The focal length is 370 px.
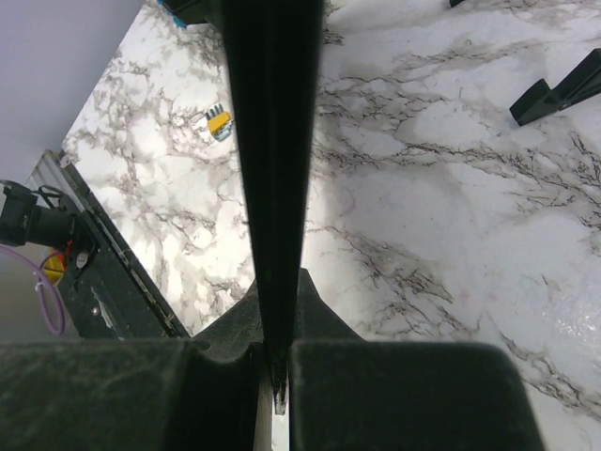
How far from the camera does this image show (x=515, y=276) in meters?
0.267

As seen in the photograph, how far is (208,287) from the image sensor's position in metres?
0.430

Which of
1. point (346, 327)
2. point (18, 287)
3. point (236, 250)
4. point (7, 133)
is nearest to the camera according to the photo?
point (346, 327)

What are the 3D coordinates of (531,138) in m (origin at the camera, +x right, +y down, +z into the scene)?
(0.179, -0.070, 0.286)

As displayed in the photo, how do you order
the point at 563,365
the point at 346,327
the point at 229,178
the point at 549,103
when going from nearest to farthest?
the point at 346,327 < the point at 563,365 < the point at 549,103 < the point at 229,178

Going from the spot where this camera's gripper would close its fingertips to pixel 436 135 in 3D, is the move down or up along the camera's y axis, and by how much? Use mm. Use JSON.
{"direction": "up", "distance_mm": 102}

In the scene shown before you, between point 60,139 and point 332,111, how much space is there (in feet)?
2.332

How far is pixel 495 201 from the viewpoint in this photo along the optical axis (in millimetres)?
288

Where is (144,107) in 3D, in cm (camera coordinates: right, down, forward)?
(-27.2, -20.5, 62.7)

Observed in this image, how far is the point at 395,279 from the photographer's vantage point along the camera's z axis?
315 mm

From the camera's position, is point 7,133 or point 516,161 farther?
point 7,133

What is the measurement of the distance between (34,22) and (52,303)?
0.527m

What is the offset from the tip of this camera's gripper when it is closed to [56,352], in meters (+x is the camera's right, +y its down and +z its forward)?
(-0.017, -0.008, -0.115)

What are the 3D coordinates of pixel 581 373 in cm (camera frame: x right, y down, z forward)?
(17.8, 9.3, 23.3)

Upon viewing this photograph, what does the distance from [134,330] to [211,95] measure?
34.1 cm

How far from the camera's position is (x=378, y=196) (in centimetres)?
34.4

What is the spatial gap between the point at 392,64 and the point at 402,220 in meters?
0.168

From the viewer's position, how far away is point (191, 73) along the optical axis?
574mm

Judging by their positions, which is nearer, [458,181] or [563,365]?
[563,365]

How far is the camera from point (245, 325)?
0.288ft

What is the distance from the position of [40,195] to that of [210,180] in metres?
0.437

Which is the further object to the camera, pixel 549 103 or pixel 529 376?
pixel 549 103

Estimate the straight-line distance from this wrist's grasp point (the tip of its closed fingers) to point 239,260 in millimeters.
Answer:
274

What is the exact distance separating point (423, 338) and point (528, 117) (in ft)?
0.623

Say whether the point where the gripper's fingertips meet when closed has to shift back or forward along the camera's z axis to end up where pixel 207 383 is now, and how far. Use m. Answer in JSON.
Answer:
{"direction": "back", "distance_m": 0.106}

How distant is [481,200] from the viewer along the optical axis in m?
0.294

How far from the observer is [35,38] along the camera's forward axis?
69.9 cm
